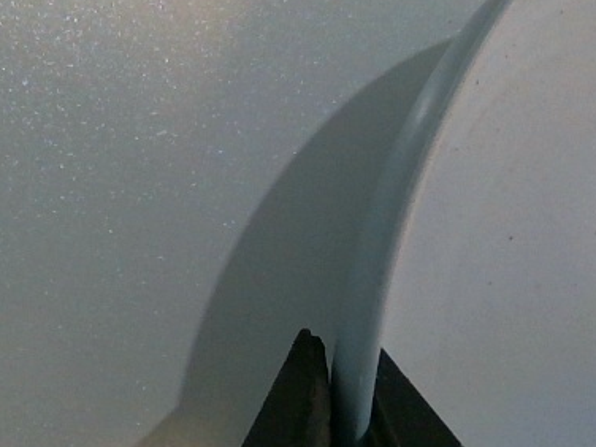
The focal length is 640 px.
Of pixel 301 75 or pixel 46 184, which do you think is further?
pixel 301 75

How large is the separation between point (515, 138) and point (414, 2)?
0.036m

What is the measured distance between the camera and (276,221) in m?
0.117

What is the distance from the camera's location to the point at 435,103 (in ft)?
0.295

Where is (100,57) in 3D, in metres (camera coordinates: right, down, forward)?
(-0.032, -0.027, 0.101)

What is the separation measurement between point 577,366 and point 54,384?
11.2 cm

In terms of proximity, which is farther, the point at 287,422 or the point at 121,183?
the point at 121,183

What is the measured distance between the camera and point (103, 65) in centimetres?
10.1

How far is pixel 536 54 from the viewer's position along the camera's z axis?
13.1cm

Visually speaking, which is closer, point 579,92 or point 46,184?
point 46,184

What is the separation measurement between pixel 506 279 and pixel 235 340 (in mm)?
57

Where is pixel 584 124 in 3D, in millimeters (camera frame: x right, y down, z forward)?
(64, -22, 143)

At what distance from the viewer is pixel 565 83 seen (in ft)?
0.452

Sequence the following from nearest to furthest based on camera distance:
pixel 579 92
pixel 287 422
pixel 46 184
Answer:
1. pixel 287 422
2. pixel 46 184
3. pixel 579 92

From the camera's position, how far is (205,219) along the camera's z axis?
11.1 cm

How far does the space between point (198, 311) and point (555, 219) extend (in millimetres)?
80

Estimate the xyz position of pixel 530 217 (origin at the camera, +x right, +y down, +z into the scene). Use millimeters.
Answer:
(49, -1, 134)

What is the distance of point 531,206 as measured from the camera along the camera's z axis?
134 millimetres

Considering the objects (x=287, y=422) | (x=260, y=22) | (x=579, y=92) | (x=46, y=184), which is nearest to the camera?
(x=287, y=422)

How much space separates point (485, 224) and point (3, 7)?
94mm

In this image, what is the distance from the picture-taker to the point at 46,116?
0.097 meters

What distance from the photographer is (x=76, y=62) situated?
0.325ft
